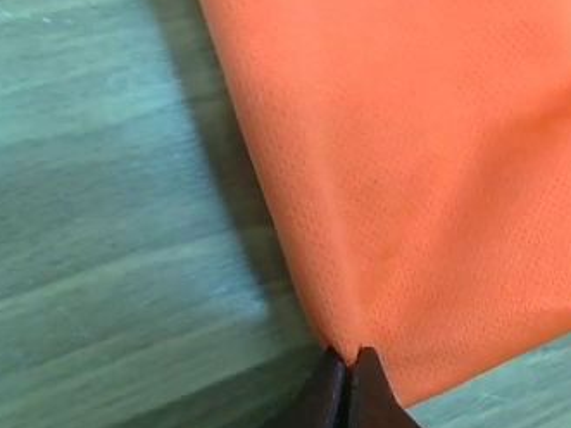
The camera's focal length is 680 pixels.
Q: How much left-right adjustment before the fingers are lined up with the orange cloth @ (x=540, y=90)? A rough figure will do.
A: In the left-right direction, the orange cloth @ (x=540, y=90) is displaced from the claw by 5 cm right.
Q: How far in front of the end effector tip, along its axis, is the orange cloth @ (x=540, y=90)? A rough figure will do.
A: Along the gripper's pointing direction, the orange cloth @ (x=540, y=90) lies ahead of the fingertips by 6 cm.
